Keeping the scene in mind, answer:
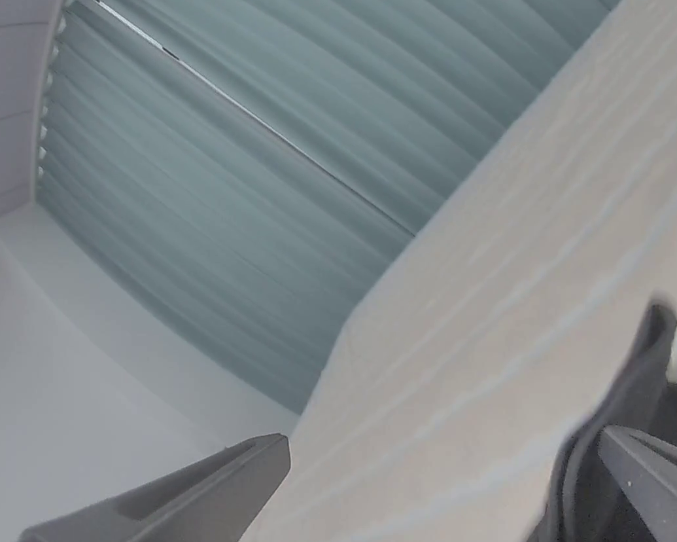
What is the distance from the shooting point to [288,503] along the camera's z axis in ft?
1.765

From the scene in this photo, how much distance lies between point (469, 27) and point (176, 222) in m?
1.704

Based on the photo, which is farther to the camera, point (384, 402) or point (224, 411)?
point (224, 411)

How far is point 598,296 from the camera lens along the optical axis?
17.5 centimetres

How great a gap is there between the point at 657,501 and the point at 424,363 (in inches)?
13.50

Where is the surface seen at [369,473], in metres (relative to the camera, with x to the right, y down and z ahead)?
(0.024, 0.214, 0.329)

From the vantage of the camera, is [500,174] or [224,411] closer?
[500,174]

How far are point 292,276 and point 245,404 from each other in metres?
1.149

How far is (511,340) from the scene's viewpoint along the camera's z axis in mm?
244

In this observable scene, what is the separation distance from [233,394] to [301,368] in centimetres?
62.3

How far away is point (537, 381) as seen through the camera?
18.6 centimetres

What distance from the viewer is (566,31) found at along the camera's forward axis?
84.9 centimetres

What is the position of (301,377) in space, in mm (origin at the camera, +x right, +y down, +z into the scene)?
(-249, 664, 2134)

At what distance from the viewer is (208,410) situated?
220.2 cm

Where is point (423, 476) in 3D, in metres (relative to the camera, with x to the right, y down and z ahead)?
(0.060, 0.164, 0.239)

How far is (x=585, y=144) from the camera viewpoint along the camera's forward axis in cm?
32.1

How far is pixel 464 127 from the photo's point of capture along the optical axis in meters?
1.144

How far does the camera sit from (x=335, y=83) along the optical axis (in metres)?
1.250

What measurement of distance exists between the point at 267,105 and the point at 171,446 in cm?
200.4

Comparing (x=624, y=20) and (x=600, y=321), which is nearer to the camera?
(x=600, y=321)

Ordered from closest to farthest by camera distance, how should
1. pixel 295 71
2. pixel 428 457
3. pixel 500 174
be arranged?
pixel 428 457 < pixel 500 174 < pixel 295 71

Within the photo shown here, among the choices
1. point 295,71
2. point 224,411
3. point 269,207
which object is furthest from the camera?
point 224,411

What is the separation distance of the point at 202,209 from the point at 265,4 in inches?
39.81
